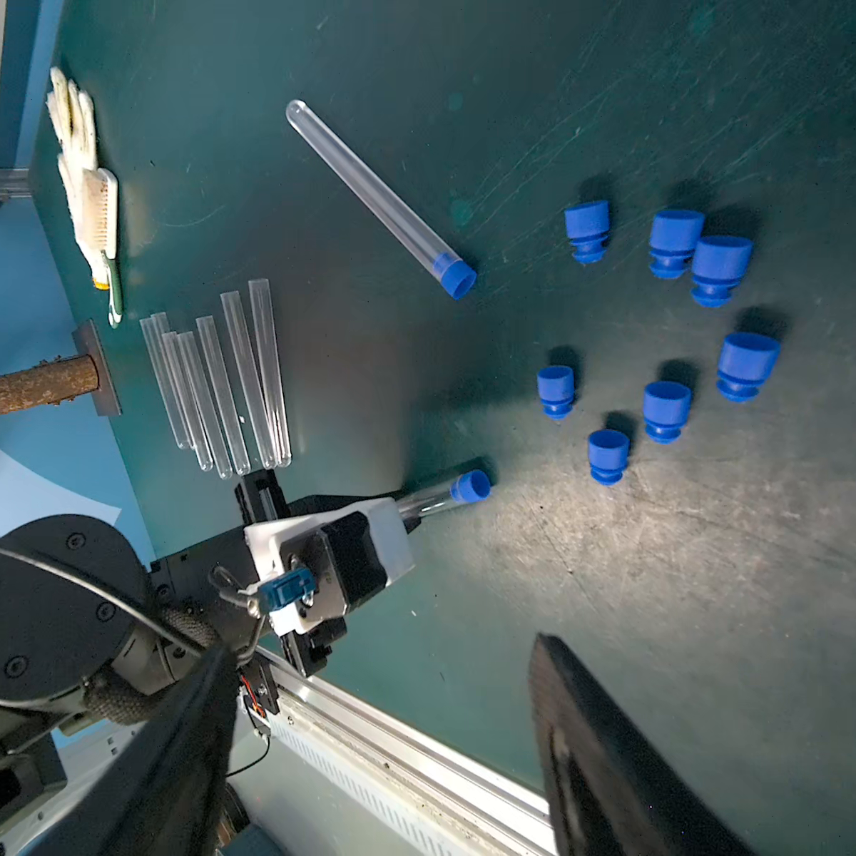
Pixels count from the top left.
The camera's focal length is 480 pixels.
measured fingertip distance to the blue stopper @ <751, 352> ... 15.3 centimetres
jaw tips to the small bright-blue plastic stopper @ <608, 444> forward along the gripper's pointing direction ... 11.3 centimetres
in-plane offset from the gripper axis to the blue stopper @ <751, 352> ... 12.3 centimetres right; 3.0 centimetres up
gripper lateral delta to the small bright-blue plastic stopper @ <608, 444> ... 9.8 centimetres right
